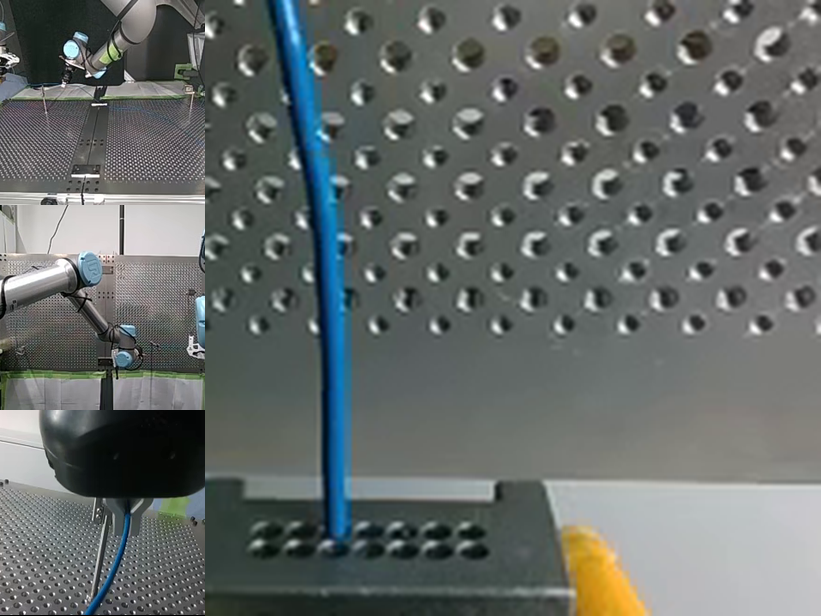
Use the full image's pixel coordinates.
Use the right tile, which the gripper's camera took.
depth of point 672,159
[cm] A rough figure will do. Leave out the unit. 34
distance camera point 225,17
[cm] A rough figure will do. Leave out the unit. 31
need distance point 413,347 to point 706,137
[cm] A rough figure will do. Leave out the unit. 11
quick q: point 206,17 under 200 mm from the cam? No
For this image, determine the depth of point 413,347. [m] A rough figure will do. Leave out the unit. 0.38
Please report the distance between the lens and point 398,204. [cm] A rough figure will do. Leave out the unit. 34
